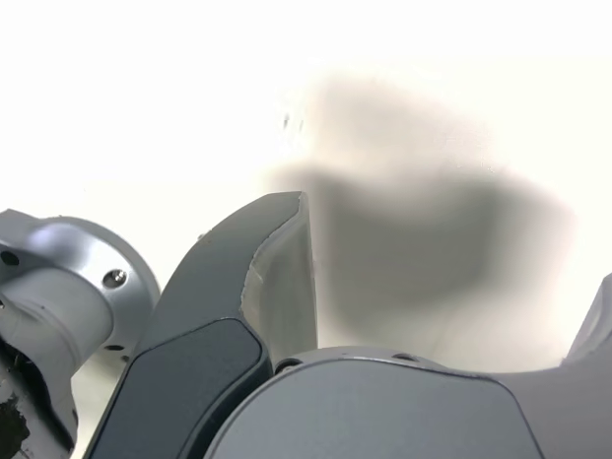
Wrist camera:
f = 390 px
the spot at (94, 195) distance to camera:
0.230 meters
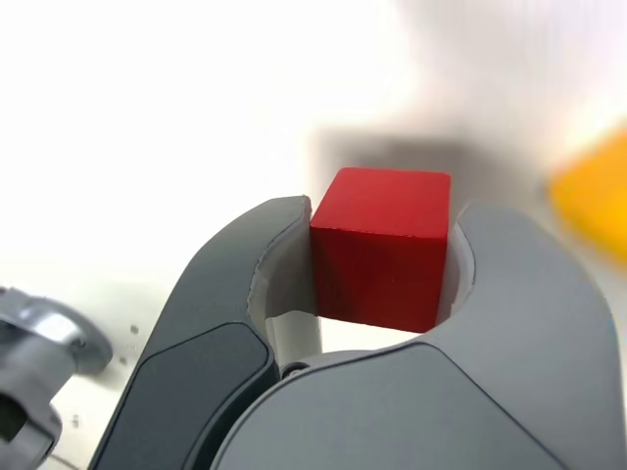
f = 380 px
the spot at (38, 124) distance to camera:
0.242 meters
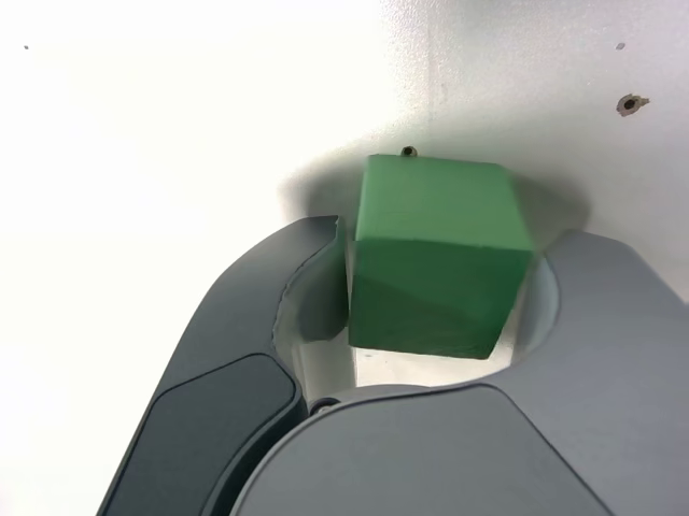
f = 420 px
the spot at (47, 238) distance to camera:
0.157 meters
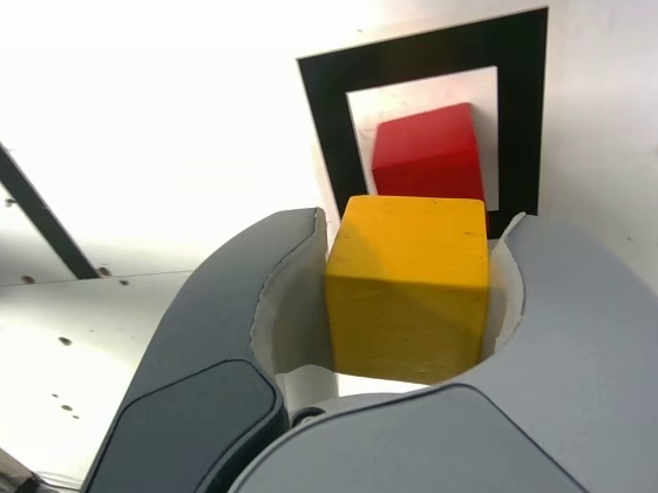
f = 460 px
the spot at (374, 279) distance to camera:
0.103 meters
